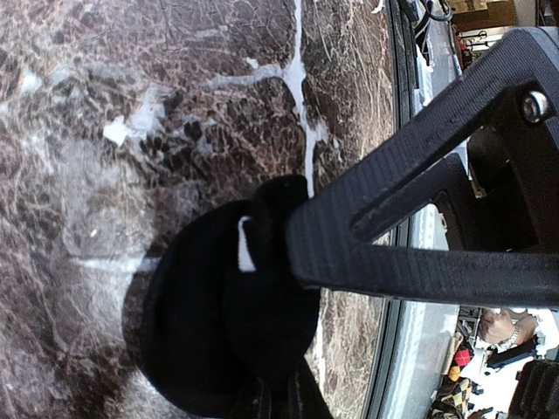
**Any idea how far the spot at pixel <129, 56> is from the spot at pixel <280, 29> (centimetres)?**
6.7cm.

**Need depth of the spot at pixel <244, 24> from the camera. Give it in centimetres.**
9.1cm.

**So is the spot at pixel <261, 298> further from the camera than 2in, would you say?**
Yes.

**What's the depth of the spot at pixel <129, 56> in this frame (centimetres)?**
6.3cm.

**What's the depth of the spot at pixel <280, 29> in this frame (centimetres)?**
10.6cm.

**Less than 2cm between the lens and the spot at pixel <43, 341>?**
No.

